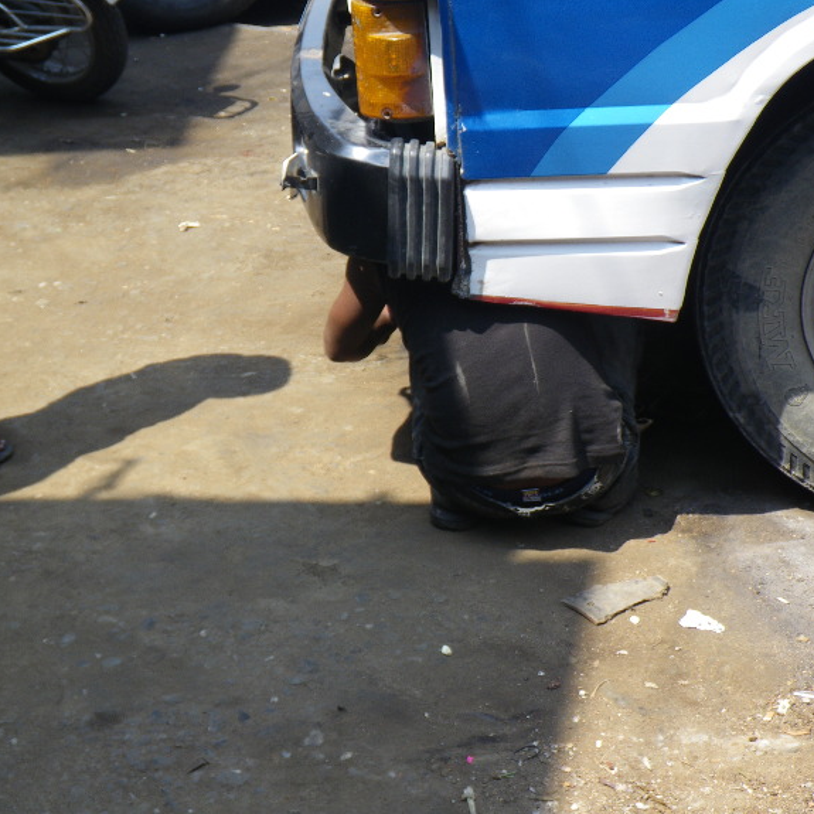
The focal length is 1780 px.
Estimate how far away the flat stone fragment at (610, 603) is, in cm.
283.5
